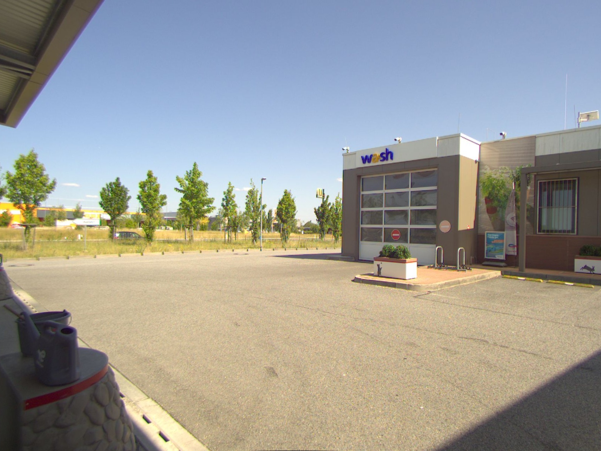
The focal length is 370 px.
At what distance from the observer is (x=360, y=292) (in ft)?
25.9

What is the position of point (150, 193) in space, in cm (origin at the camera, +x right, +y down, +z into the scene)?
(-1035, -208, 2540)

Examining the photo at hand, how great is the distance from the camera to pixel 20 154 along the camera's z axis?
19.6m

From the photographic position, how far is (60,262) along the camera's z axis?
1362 centimetres

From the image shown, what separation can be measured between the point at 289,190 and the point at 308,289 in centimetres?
3547

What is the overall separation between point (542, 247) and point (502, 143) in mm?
3725

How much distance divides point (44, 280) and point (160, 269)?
3.05 metres

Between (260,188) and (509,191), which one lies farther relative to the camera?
(260,188)

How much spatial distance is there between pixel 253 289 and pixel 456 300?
4270 millimetres

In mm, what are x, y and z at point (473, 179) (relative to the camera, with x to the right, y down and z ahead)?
(6440, -1635, 13875)

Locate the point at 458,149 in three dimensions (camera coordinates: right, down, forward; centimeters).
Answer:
(543, -252, 1279)

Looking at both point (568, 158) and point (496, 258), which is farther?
point (496, 258)

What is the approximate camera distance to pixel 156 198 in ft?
84.1

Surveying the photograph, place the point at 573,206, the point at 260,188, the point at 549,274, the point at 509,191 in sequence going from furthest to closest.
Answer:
1. the point at 260,188
2. the point at 509,191
3. the point at 573,206
4. the point at 549,274

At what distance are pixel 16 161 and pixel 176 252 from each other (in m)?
9.95

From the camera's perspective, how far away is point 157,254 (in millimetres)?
17636

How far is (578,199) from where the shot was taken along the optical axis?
38.3 feet

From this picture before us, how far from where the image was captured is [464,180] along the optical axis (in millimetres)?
13159

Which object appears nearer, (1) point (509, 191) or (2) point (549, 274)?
(2) point (549, 274)

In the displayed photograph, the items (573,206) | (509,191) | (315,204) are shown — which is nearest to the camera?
(573,206)

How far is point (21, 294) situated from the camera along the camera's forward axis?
7459 mm

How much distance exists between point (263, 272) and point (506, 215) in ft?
28.7

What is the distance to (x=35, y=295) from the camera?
7.48 meters
